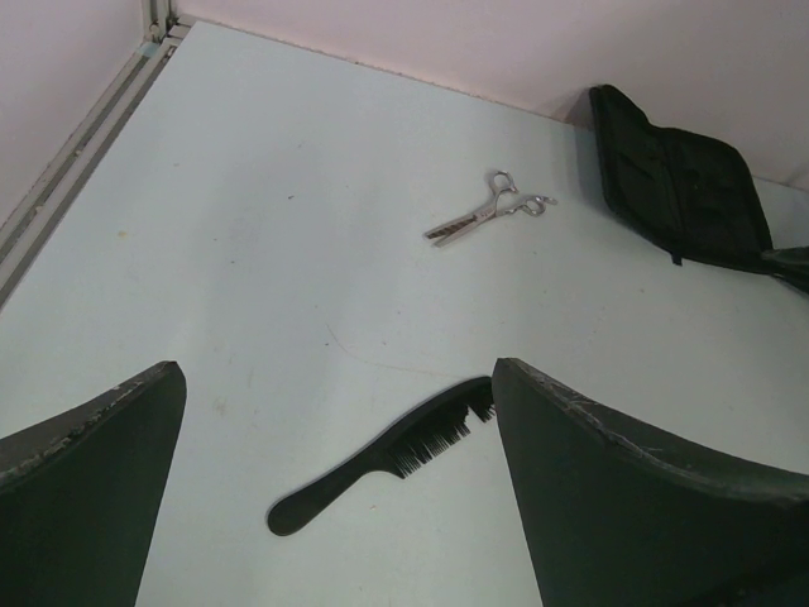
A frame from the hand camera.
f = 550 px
find the forward offset of the straight black comb from the fingertips along the gripper's axis
A) 206mm B) 105mm
Answer:
B)
How big is the sideways gap from the hand to the straight black comb, and which way?
A) right: 66mm B) left: 66mm
Answer:
A)
